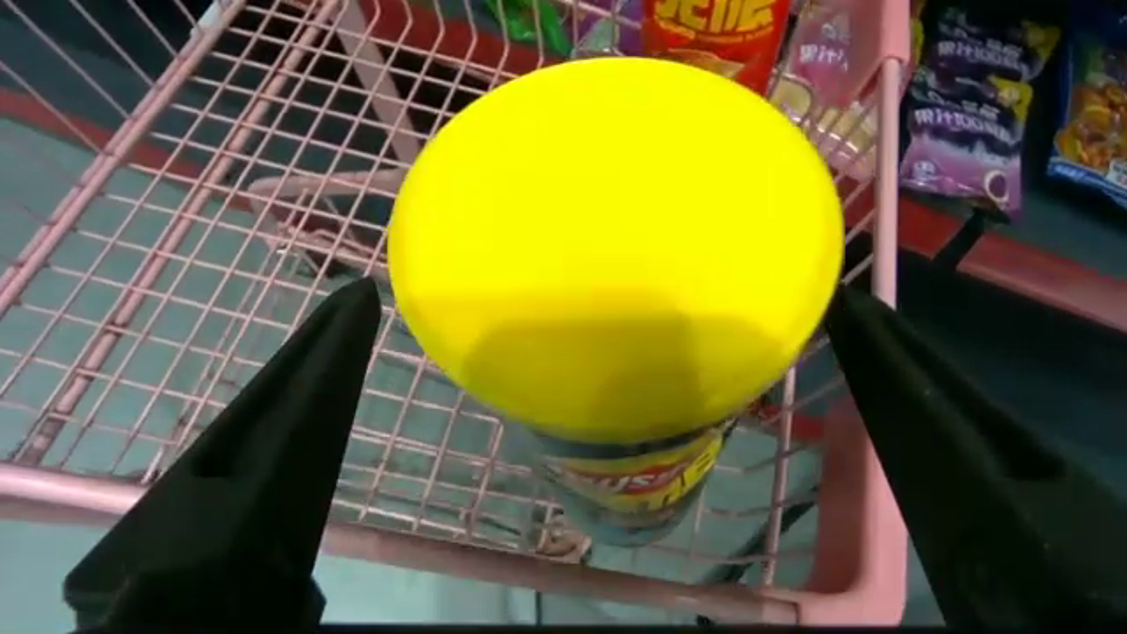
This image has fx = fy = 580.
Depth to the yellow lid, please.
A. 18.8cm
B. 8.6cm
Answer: B
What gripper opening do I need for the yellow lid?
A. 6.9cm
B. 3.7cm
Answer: A
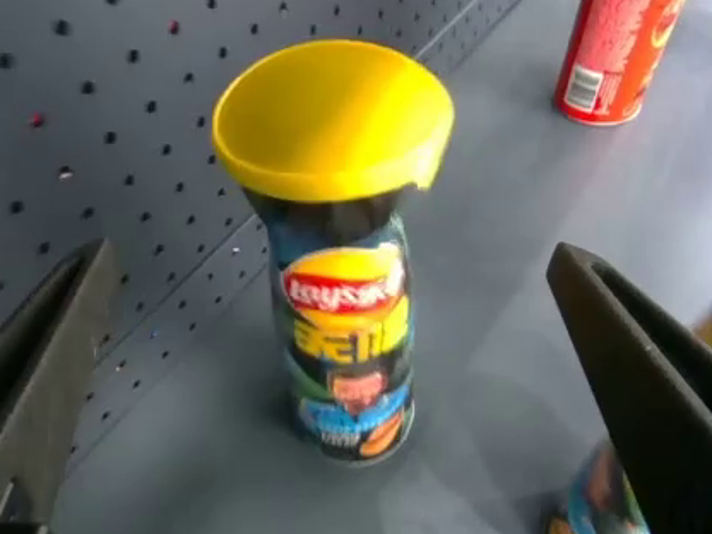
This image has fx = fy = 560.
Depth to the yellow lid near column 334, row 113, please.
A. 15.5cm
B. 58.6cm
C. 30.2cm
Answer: A
